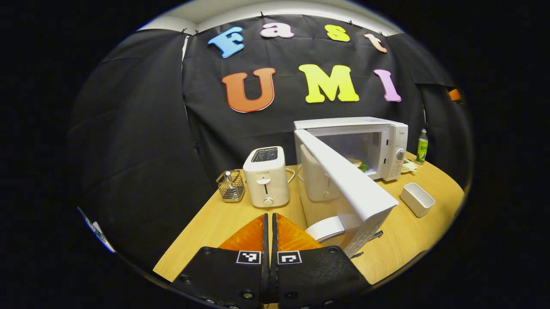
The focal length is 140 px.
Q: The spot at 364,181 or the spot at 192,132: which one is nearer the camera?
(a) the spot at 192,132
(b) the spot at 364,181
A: (b)
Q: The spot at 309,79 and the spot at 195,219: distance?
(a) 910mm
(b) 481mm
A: (a)
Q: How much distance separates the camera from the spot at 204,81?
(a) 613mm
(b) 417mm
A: (a)
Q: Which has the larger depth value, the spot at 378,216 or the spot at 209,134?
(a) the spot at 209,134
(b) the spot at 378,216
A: (a)
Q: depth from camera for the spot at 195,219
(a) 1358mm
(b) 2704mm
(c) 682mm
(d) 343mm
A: (d)
